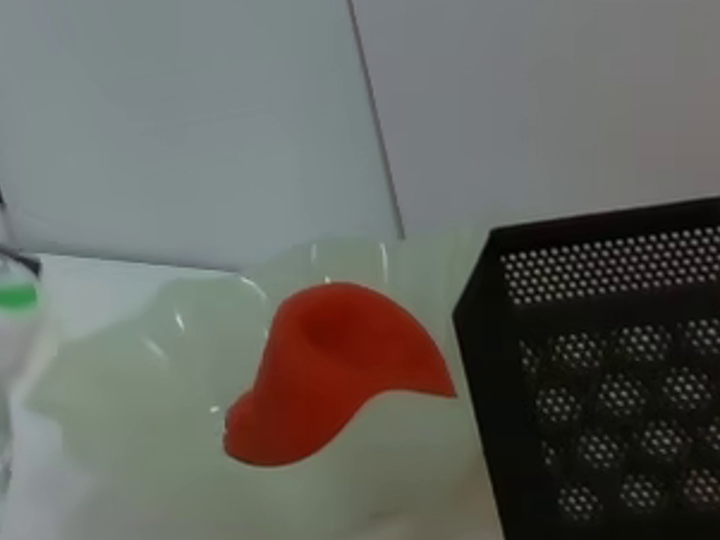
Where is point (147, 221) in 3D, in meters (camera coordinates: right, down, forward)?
(-0.132, -0.030, 0.895)

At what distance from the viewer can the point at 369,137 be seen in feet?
2.37

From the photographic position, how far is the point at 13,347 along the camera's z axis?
36.5 cm

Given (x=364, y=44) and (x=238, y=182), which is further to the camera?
(x=238, y=182)

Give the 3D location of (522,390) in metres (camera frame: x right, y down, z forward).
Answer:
(0.042, 0.031, 0.383)

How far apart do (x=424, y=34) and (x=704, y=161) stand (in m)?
0.15

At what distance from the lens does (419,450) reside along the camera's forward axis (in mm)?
476

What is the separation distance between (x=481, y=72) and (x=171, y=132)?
252 millimetres

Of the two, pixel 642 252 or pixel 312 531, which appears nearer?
pixel 642 252

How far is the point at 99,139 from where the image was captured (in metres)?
0.90

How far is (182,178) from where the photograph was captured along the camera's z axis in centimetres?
85.0

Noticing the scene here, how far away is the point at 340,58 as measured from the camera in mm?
716

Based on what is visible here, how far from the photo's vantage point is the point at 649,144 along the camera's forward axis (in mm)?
604

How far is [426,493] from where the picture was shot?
1.631ft

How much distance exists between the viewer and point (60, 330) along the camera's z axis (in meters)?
0.82

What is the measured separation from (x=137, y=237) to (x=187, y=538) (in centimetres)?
40.0

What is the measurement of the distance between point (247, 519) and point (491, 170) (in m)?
0.24

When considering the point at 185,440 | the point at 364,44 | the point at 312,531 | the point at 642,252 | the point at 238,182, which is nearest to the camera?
the point at 642,252

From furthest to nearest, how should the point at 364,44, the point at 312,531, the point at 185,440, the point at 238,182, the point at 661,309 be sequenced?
1. the point at 238,182
2. the point at 364,44
3. the point at 185,440
4. the point at 312,531
5. the point at 661,309

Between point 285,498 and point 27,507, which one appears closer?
point 285,498

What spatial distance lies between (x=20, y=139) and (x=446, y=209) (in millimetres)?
383

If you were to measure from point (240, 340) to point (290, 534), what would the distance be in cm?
14.4

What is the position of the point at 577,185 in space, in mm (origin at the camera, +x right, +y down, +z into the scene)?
(96, -38, 640)
